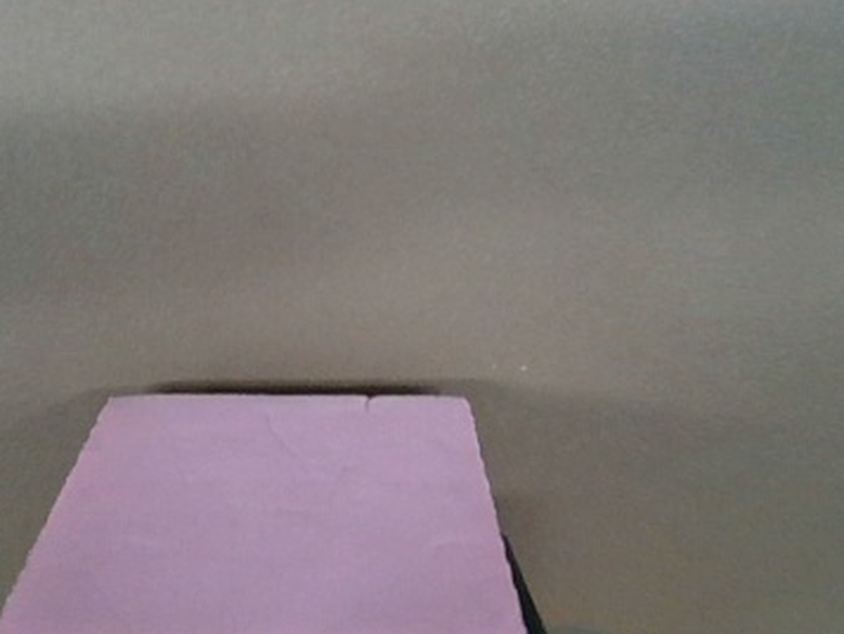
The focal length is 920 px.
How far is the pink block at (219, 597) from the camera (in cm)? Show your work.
Actual span ≈ 6.1 cm
Opposite edges: (10, 597), (514, 597)
Span in pixels = 514 - 10 = 504 px
Depth = focal length * actual span / span in pixels = 920 * 6.1 / 504 = 11.1 cm
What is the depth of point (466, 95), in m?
0.157
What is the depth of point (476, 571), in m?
0.114
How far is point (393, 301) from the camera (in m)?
0.166
